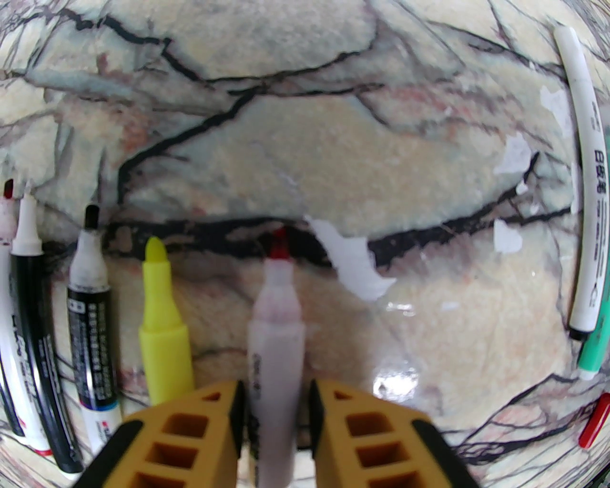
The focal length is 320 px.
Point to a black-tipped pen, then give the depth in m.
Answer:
(88,267), 0.082 m

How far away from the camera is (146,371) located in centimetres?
8.2

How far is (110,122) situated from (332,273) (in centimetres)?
8.7

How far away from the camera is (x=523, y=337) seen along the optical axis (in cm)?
8.7

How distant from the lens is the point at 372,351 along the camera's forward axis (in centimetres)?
9.0

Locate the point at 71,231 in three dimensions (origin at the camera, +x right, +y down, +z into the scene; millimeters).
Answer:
(-72, -1, 94)

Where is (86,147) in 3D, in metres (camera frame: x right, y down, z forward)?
(-0.066, -0.030, 0.092)

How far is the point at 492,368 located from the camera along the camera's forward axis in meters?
0.088

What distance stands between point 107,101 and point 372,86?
3.47 inches

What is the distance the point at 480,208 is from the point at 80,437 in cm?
18.7

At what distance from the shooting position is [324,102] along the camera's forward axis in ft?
0.288

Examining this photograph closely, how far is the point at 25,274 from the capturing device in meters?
0.083

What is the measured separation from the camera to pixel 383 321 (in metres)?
0.090

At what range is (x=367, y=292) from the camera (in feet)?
0.294

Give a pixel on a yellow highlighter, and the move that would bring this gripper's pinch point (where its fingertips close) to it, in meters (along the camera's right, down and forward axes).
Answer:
(162,314), offset (-0.026, -0.024, -0.011)

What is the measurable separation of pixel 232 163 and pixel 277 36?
1.78 inches

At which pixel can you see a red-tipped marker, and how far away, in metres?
(276, 324), 0.078 metres
